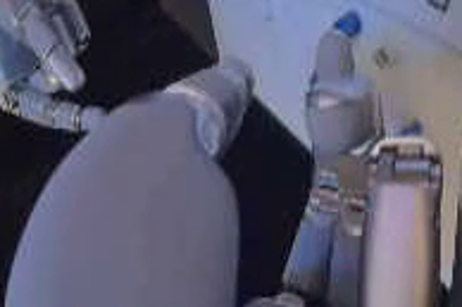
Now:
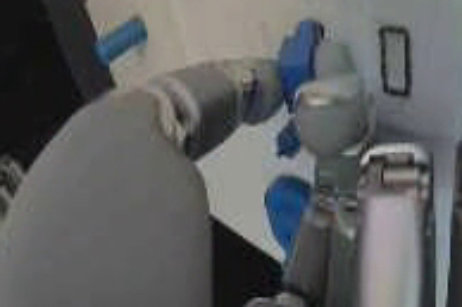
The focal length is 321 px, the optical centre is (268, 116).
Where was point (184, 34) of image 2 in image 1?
out of view
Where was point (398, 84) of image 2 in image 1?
out of view
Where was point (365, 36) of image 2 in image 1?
out of view
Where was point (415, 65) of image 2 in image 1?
out of view
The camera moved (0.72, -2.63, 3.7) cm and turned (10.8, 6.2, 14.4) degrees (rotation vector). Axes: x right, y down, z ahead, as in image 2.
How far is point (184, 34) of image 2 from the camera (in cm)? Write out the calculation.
Match in image 1: out of view, so can't triangulate
Depth ≈ 20.6 cm
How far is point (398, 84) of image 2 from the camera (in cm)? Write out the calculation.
Match in image 1: out of view, so can't triangulate
Depth ≈ 12.2 cm
